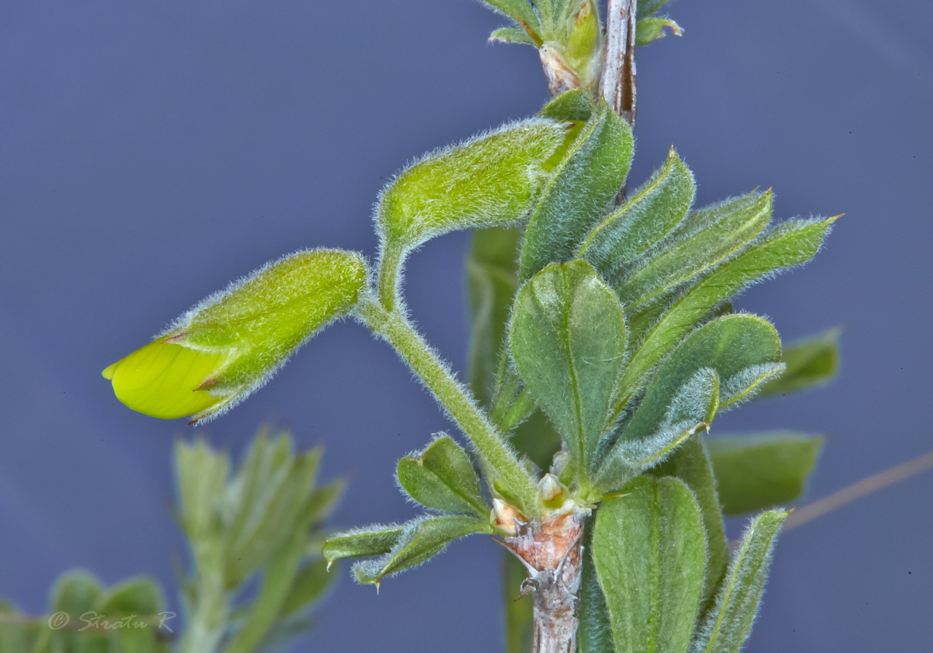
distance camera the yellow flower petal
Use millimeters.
53
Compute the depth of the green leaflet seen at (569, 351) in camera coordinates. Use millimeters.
51
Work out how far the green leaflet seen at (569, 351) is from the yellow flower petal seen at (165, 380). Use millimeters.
19
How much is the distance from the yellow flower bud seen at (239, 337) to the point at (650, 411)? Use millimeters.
20
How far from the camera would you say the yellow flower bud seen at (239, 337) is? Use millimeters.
53
